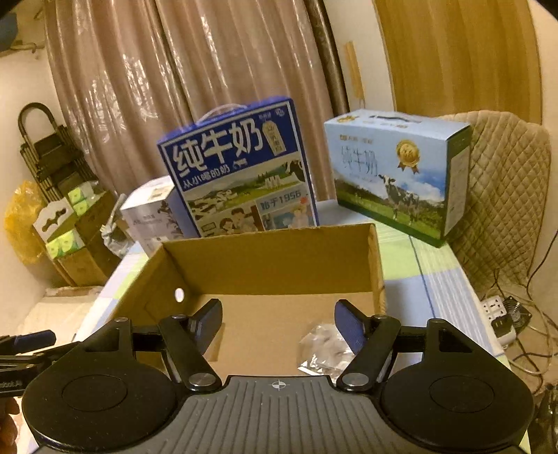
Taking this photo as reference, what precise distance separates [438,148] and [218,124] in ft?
1.086

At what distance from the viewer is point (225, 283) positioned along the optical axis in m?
0.431

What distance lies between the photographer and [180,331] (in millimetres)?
81

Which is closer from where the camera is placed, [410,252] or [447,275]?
[447,275]

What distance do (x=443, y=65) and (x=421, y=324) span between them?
536 mm

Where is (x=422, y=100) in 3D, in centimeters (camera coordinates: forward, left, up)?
(45.1, -31.7, 31.2)

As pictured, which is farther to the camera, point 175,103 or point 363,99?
point 175,103

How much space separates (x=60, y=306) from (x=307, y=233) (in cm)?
146.8

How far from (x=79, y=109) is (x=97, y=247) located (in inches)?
44.12

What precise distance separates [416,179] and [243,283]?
1.096 ft

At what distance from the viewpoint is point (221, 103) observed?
1.269 metres

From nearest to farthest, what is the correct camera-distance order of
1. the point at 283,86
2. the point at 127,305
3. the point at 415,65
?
the point at 127,305 < the point at 415,65 < the point at 283,86

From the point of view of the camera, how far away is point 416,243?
1.417 ft

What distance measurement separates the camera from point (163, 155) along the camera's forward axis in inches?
14.26

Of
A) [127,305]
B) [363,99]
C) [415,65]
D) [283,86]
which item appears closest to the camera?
[127,305]

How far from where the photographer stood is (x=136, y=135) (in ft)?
4.546

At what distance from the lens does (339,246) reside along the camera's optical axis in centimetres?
33.5

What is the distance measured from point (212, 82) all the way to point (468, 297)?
145.4 centimetres

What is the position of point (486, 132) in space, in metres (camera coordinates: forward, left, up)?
(0.420, -0.476, 0.250)

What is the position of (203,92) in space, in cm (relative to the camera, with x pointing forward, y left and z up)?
(121.9, 41.7, 81.7)

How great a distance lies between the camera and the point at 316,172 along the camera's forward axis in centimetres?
138.2

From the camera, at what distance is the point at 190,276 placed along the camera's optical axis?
439 millimetres

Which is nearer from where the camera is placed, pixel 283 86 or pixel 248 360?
pixel 248 360
